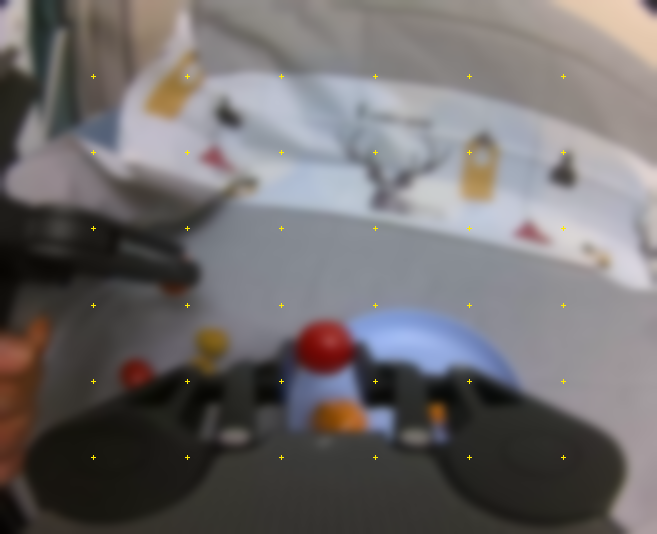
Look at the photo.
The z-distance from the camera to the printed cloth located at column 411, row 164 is 47.9 centimeters.
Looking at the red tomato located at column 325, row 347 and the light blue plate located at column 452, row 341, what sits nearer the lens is the red tomato.
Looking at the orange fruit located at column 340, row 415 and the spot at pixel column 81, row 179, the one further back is the spot at pixel column 81, row 179.
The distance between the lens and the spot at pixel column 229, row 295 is 31.0 centimeters.
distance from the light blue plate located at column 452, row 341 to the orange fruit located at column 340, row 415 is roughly 13.4 centimeters
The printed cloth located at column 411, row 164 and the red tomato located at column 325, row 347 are 43.7 centimeters apart.
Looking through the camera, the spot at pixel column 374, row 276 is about 34.1 centimeters away.
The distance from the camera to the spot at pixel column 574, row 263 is 36.1 centimeters.
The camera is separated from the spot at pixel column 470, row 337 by 25.9 centimeters.
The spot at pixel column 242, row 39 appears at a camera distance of 40.9 centimeters.
